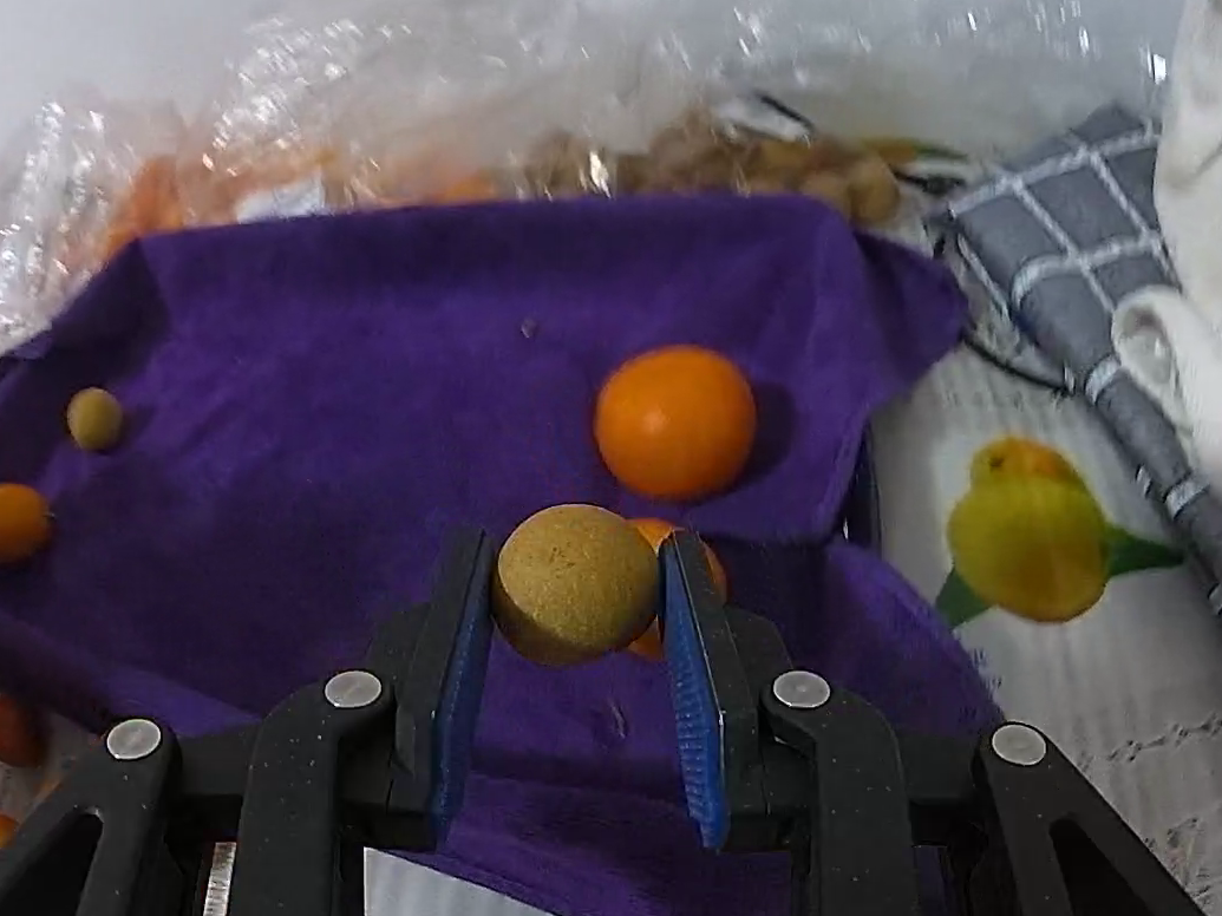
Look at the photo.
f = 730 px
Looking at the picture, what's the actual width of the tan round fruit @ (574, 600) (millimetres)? Just about 25 mm.
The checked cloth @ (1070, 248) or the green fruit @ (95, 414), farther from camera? the green fruit
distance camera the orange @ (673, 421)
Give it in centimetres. Roughly 17.8 cm from the viewpoint.
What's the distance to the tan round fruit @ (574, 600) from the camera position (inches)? It's roughly 4.0 in from the lens.
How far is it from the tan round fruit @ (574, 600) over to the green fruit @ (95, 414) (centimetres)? About 23.9 cm, straight-line.
